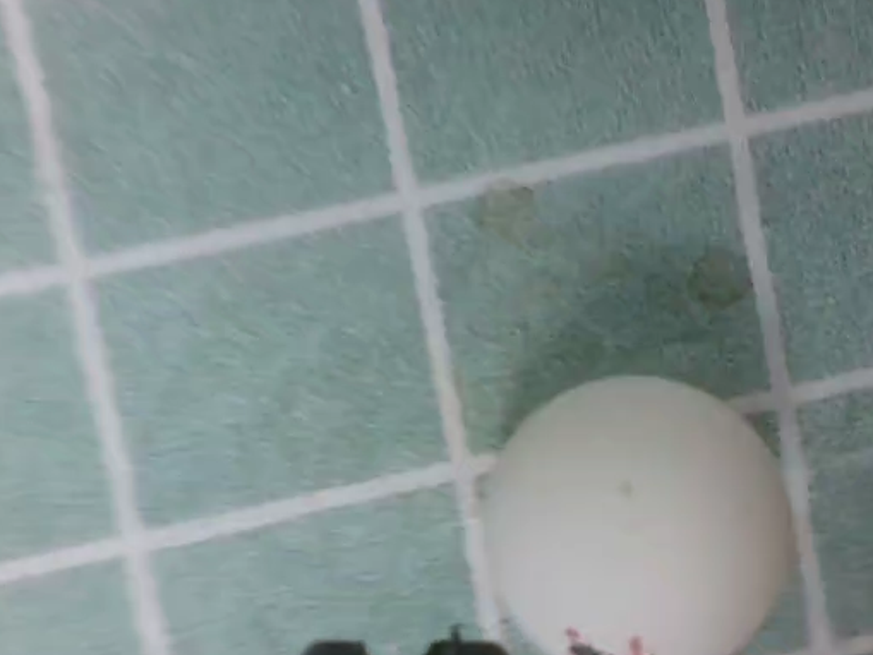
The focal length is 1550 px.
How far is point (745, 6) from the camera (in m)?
0.214
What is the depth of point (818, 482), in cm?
22.3
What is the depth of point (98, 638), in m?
0.213
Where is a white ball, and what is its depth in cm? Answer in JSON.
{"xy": [638, 528], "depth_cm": 18.7}
